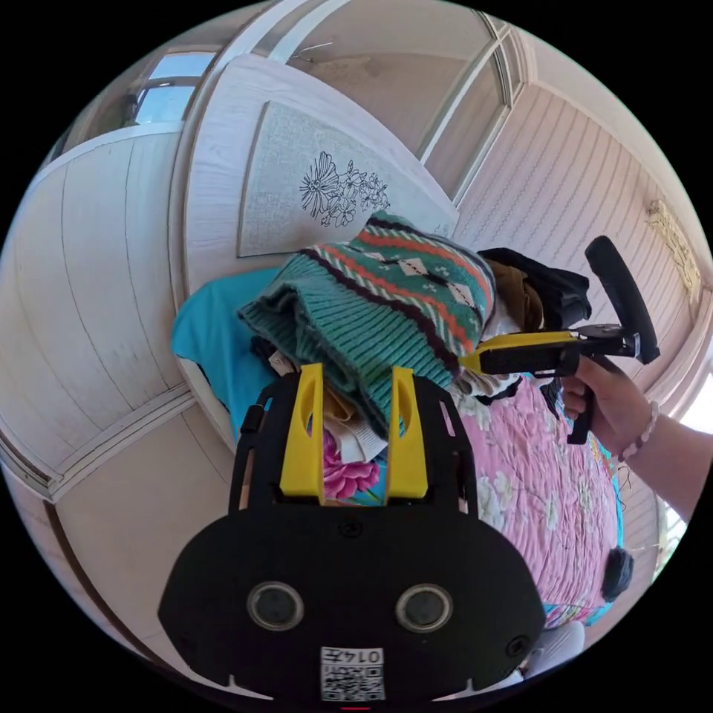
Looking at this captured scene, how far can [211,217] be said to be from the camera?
0.834ft

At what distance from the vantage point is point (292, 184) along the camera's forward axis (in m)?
0.33

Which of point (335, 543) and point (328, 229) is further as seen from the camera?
point (328, 229)

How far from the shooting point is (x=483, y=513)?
0.982 feet

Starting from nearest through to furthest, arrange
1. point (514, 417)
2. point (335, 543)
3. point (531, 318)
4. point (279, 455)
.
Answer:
point (335, 543) < point (279, 455) < point (531, 318) < point (514, 417)

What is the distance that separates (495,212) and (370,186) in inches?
56.57

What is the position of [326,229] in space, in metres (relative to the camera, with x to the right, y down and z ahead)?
(-0.094, -0.377, 0.509)

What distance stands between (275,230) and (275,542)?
1.714ft

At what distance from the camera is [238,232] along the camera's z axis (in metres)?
0.32

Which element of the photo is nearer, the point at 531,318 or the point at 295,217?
the point at 531,318

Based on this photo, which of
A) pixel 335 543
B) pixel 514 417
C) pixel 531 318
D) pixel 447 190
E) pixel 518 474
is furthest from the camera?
pixel 447 190

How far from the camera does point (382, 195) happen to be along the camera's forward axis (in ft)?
1.89

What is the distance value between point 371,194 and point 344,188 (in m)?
0.14

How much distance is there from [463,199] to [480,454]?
1864 millimetres

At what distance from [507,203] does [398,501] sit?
2060 mm

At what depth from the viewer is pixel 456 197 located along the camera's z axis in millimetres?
1261

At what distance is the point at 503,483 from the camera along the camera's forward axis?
1.159 feet

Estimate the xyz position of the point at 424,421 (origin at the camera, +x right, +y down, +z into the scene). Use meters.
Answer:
(0.027, 0.024, 0.084)

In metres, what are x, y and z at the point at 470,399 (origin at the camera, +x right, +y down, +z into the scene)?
(0.291, 0.093, 0.500)

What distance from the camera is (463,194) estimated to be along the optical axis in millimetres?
1229

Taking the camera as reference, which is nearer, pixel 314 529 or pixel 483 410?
pixel 314 529

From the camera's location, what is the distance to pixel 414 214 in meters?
0.81

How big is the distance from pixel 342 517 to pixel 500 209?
204.9 centimetres
